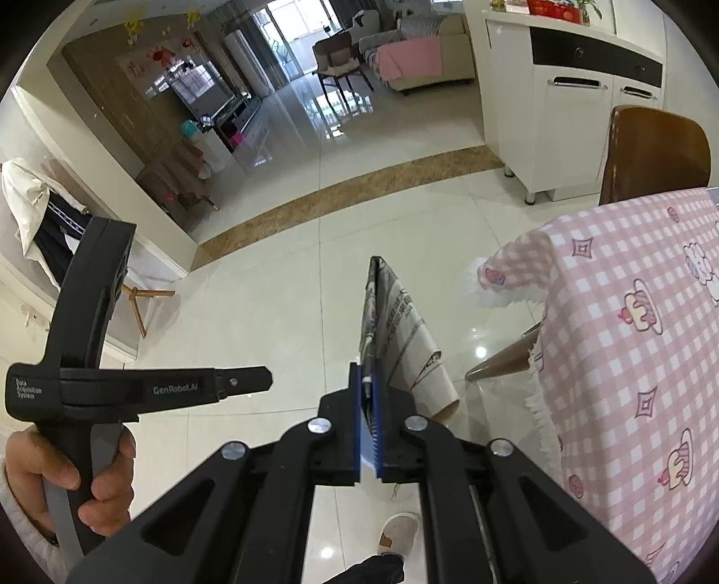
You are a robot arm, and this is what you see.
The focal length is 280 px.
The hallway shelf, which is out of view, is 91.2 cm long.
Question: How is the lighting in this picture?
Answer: The room is fairly bright, with daylight from the far window reflecting off the glossy floor.

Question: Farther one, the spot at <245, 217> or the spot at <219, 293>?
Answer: the spot at <245, 217>

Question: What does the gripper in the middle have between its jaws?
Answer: A folded piece of newspaper

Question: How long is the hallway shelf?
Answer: 91.2 cm

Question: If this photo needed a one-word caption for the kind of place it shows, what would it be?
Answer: Home

